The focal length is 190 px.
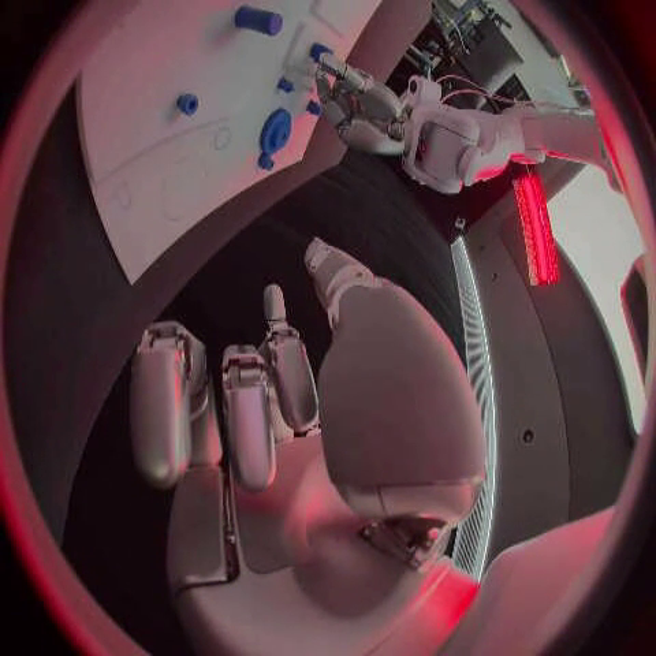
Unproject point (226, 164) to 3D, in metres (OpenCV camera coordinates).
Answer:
(-0.123, -0.168, 0.182)

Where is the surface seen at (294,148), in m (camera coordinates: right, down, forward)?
(-0.057, -0.293, 0.305)

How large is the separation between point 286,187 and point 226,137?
11.51 inches

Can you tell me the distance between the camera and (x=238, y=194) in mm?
261

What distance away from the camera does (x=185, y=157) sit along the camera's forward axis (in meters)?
0.120

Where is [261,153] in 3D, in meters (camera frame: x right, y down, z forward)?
(-0.094, -0.217, 0.229)

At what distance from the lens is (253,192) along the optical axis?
0.298 m

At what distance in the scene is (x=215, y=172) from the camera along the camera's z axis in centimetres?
17.4

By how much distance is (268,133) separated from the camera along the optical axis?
19.5cm

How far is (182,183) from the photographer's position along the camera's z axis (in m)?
0.139

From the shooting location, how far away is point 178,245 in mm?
197

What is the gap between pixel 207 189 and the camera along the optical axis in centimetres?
18.0

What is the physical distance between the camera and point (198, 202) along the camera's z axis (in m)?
0.181
